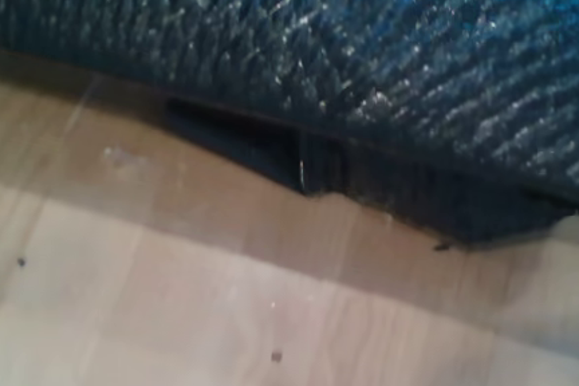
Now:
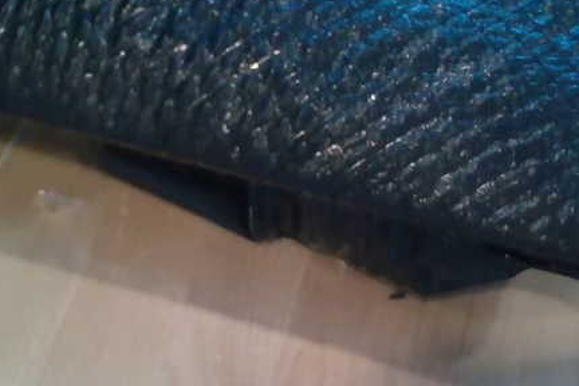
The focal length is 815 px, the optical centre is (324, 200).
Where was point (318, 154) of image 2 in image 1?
[364, 103]
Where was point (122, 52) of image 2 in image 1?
[182, 10]
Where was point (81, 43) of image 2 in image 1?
[144, 1]
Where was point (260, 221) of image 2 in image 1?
[310, 175]
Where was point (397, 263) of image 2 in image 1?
[441, 213]
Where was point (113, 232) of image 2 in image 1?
[173, 187]
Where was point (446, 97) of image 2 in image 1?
[487, 46]
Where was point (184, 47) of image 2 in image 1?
[238, 4]
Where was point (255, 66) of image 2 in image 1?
[305, 20]
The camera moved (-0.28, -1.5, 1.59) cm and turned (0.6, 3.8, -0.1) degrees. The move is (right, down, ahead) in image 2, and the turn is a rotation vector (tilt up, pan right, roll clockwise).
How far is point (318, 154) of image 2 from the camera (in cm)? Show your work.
Same point in image 1: (364, 103)
Lens distortion: small
With the camera's turn undone = (364, 103) rotated by (-0.6, -3.8, 0.1) degrees = (310, 112)
Shift in y = 112 - 154 = -42 px
Pixels from centre = 112 - 200 = -88 px
Depth = (focal length * move down - pixels from centre * move ahead) / shift = (815 * (-1.5) - (-88) * 1.59) / (-42) = (-1222.5 - (-139.92)) / (-42) = -1082.58 / (-42) = 25.8 cm
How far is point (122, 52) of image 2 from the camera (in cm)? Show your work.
Same point in image 1: (182, 10)
Lens distortion: small
With the camera's turn undone = (182, 10) rotated by (-0.6, -3.8, 0.1) degrees = (126, 16)
Shift in y = 16 - 52 = -36 px
Pixels from centre = 16 - 200 = -184 px
Depth = (focal length * move down - pixels from centre * move ahead) / shift = (815 * (-1.5) - (-184) * 1.59) / (-36) = (-1222.5 - (-292.56)) / (-36) = -929.94 / (-36) = 25.8 cm
